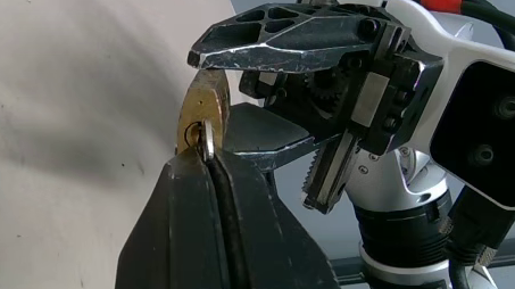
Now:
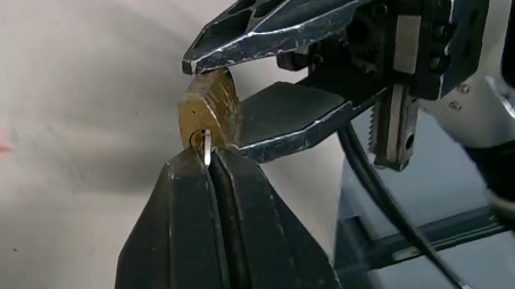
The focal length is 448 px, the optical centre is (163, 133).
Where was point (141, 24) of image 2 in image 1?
[105, 22]
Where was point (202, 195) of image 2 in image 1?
on the gripper
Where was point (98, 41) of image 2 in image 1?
[63, 28]
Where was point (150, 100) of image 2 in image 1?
[99, 99]
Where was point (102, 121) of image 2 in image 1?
[53, 109]
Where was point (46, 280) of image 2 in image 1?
out of view
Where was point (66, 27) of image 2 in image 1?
[36, 6]
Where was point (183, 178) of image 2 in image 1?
on the gripper
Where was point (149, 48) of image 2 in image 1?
[107, 47]
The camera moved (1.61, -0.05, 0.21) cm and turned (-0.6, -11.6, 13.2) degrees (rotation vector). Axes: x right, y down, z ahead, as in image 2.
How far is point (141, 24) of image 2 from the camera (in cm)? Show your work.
Same point in image 1: (105, 22)
Lens distortion: small
Without the rotation = (105, 22) rotated by (0.6, 11.6, -13.2) degrees = (171, 24)
Shift in x = 171 - 141 = 30 px
Pixels from centre = 171 - 163 = 8 px
Depth = (focal length * move right - pixels from centre * move ahead) / shift = (448 * 1.61 - 8 * 0.21) / 30 = (721.28 - 1.68) / 30 = 719.6 / 30 = 24.0 cm
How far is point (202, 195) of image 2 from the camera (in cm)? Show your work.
Same point in image 1: it moves with the camera, so can't triangulate
Depth: about 7.4 cm
